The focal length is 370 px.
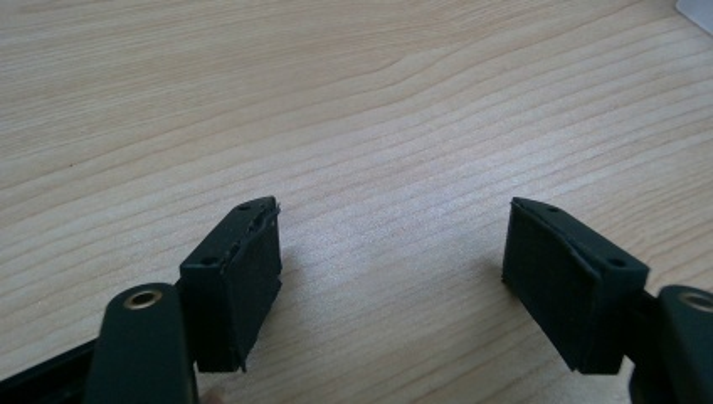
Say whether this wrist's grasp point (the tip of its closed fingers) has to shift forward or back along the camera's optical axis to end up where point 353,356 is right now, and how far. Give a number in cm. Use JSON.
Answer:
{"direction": "back", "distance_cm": 1.7}

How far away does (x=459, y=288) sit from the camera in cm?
10.5

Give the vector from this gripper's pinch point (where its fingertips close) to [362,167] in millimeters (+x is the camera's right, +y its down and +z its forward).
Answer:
(-8, -19, 12)

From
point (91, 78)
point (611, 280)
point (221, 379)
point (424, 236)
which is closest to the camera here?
point (611, 280)

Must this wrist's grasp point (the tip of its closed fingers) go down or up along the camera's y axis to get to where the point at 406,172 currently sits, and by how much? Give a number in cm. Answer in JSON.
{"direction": "up", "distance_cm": 1.8}

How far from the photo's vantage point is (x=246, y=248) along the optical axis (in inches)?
2.86

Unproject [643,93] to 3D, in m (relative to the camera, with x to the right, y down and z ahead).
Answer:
(0.113, -0.043, 0.143)

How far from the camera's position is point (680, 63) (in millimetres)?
151

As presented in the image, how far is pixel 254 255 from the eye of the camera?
0.077 metres

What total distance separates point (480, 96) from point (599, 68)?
0.180ft

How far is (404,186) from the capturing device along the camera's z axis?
0.400 feet

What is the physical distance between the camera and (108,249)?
0.111 meters

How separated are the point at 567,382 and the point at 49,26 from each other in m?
0.240

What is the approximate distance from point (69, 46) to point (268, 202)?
142 millimetres

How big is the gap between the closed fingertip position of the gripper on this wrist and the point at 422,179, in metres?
0.022

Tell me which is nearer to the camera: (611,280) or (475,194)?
(611,280)

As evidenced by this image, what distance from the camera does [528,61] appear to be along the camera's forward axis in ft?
0.498

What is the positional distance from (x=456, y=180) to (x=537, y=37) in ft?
0.287

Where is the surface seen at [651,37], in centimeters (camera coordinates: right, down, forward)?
(12.9, -7.2, 15.9)

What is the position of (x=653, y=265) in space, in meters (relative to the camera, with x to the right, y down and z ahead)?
(0.088, 0.019, 0.108)

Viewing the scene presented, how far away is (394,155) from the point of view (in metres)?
0.128

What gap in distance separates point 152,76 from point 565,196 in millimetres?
163

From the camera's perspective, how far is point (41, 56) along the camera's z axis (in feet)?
0.504

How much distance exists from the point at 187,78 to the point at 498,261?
0.136m

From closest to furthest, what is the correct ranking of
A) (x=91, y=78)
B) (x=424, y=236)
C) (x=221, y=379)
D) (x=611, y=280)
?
(x=611, y=280)
(x=221, y=379)
(x=424, y=236)
(x=91, y=78)

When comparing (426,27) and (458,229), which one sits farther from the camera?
(426,27)

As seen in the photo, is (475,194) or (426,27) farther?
(426,27)
